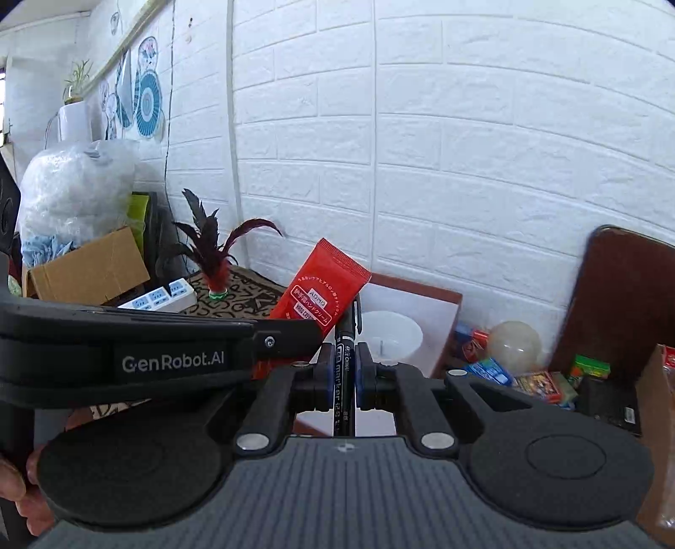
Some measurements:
depth of the spot at (429, 245)
46 centimetres.

I want to know how far the power strip at (160, 296) is from the camera.
56 centimetres.

Which object has the greater depth, the spot at (144, 392) or the spot at (378, 151)?
The spot at (378, 151).

What is the depth value of the spot at (268, 74)?
48 centimetres.

Need depth of the spot at (432, 186) from the camera.
42 centimetres.

